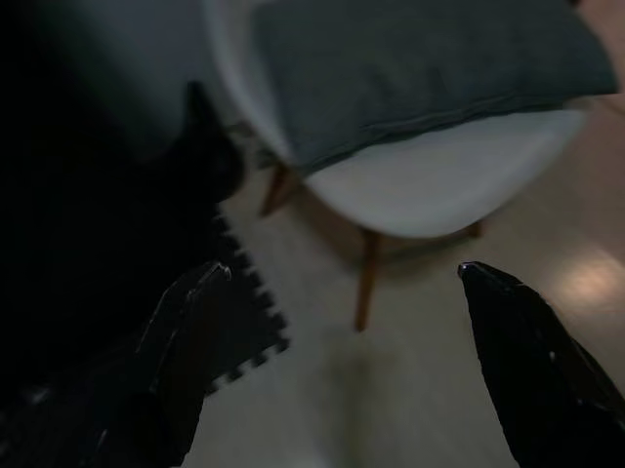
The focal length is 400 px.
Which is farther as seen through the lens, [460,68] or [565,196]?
[565,196]

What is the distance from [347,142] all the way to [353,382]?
53.0 centimetres

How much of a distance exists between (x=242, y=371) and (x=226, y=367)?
3.4cm

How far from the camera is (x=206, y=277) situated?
94 mm

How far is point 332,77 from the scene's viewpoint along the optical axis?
17.04 inches

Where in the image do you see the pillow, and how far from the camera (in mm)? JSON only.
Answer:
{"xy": [419, 58], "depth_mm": 433}

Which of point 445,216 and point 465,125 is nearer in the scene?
point 445,216

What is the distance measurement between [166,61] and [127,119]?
0.16m

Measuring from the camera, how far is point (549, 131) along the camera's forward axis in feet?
1.48

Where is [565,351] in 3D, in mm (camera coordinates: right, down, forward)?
(45, 21, 71)

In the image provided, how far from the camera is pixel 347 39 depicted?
44.7 centimetres

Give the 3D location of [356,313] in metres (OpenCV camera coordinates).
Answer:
(0.085, 0.165, 0.819)

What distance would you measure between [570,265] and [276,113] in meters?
0.71

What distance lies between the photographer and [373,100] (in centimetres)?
42.7

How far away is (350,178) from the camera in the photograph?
17.05 inches

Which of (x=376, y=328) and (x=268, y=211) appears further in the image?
(x=268, y=211)

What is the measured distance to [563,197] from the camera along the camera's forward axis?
91.5 cm

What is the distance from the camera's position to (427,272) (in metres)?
0.85
